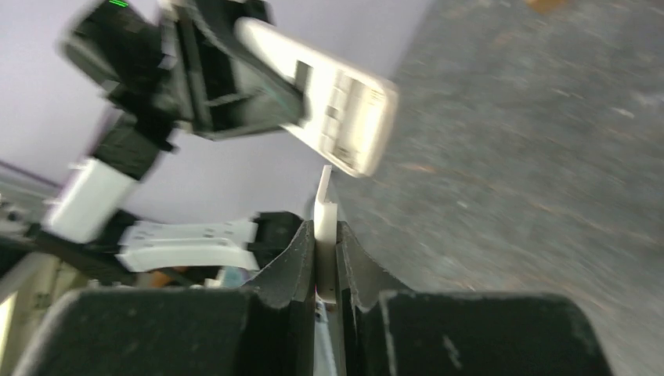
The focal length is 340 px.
- Is pixel (564, 82) nearer to the point the photo was taken from than pixel (652, 117)? Reply YES or NO.
= NO
- What's the camera's distance to pixel (633, 276)? I need it in cm. Leave out the unit.
= 19.9
- farther from camera: pixel (492, 250) or pixel (103, 354)?
= pixel (492, 250)
